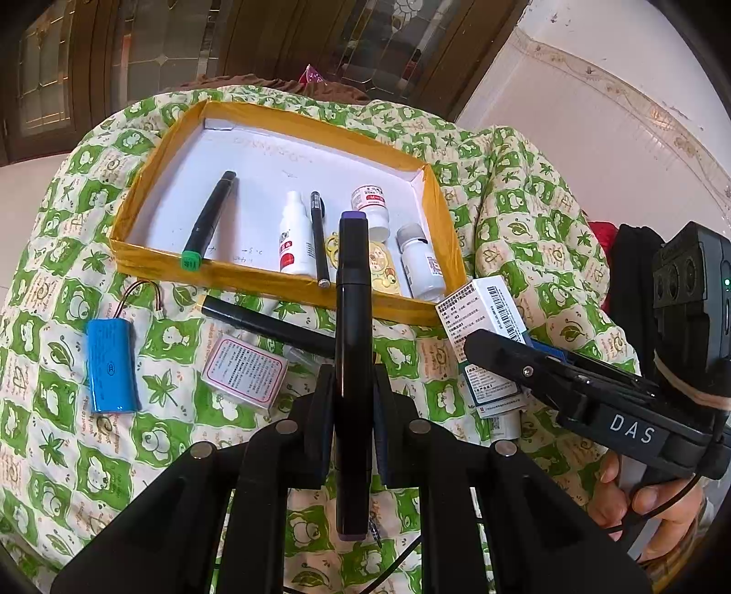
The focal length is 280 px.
Q1. How far is the tray @ column 136, row 192 away from the point at column 495, row 385?
A1. 0.289 meters

Q2. Tell me how far into the scene the small pink-edged box @ column 244, row 373 sits, measured from the camera.
A2. 0.154 meters

Q3. Could you check which is nearer to the camera, the purple-capped marker @ column 350, row 283 or the yellow card @ column 384, row 270?
A3. the purple-capped marker

Q4. Please tell me the depth of the green quilt @ column 525, row 192 as seen from the camera.
A4. 0.293 meters

Q5. Depth reading at the thin pen @ column 319, row 238?
A5. 0.223 meters

Q6. whether the tray @ column 136, row 192 is farther from the viewer than the white bottle @ column 421, row 265
Reply YES or NO.
A6. NO

